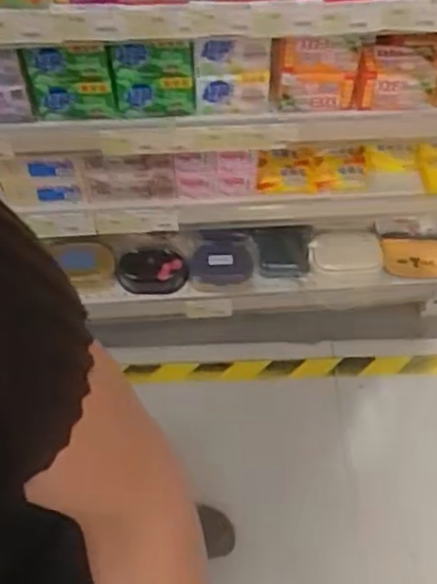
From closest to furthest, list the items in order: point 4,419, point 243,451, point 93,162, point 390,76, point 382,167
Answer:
point 4,419
point 390,76
point 93,162
point 382,167
point 243,451

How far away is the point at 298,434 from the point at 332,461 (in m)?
0.09

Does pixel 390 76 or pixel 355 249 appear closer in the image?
pixel 390 76

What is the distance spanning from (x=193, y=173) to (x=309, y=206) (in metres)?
0.21

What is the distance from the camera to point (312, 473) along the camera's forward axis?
1440 mm

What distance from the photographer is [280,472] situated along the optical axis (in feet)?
4.75

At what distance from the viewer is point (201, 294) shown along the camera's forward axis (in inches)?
54.64

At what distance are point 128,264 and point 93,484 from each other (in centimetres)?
102.0

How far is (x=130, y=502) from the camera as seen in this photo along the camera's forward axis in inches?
15.53

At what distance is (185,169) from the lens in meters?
1.19

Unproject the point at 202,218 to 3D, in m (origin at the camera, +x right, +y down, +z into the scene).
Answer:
(-0.027, -0.124, 1.253)

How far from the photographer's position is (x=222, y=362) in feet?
4.93

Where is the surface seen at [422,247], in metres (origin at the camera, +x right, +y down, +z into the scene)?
(0.400, -0.086, 1.409)

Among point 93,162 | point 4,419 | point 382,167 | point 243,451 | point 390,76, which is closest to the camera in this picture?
point 4,419

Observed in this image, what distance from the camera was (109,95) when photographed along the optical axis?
1.05 metres

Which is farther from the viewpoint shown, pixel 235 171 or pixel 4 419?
pixel 235 171

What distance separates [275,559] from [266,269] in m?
0.56

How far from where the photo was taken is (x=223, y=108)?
106.7 cm

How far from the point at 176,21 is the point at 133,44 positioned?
0.08 m

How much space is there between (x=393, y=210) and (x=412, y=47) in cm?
28.6

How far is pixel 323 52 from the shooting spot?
3.333 feet

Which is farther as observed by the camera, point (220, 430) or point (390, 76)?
point (220, 430)

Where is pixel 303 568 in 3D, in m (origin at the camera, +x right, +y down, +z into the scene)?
(0.162, 0.526, 1.351)
